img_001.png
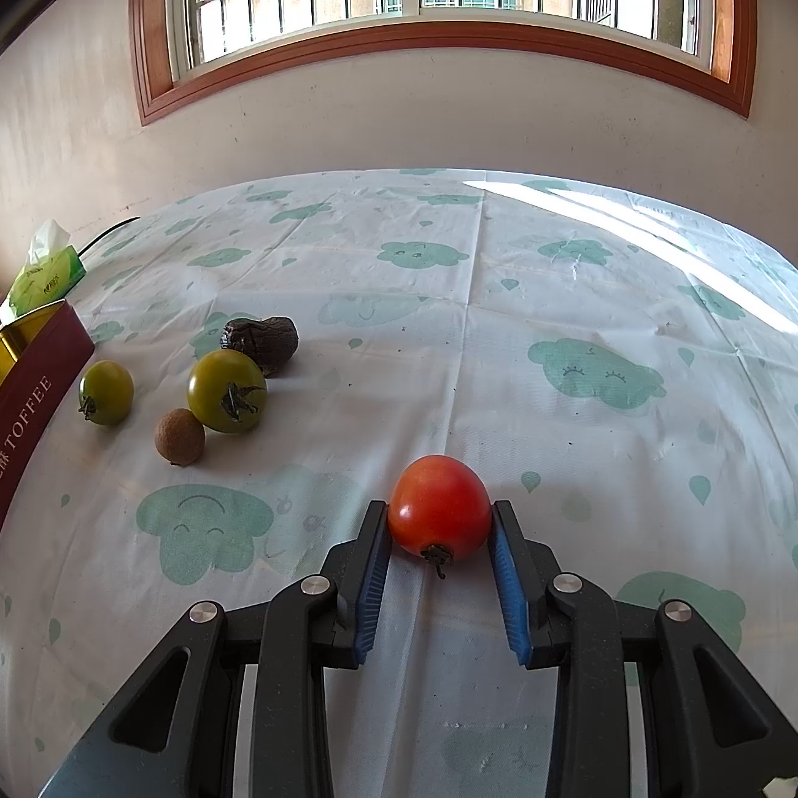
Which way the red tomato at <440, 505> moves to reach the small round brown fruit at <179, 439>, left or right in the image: left.
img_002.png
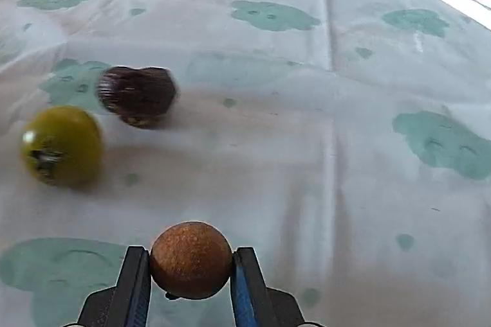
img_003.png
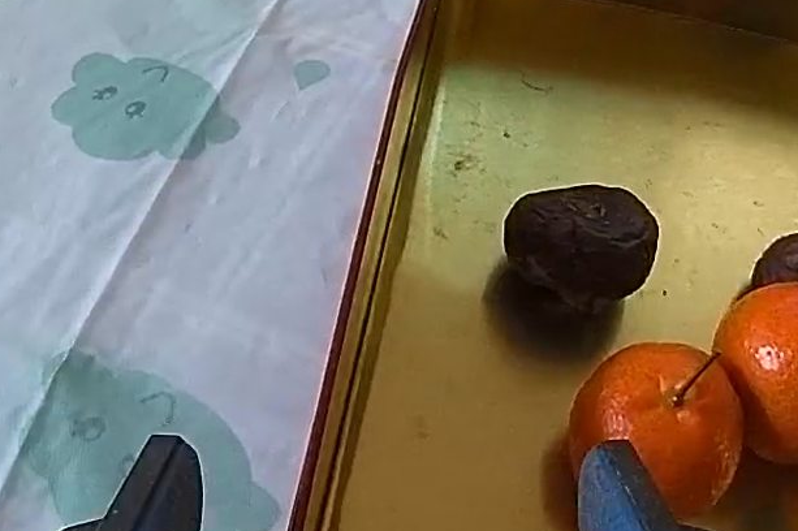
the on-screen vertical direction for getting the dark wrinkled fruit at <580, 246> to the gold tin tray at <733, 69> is up
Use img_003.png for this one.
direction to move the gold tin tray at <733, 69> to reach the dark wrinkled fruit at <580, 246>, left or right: left
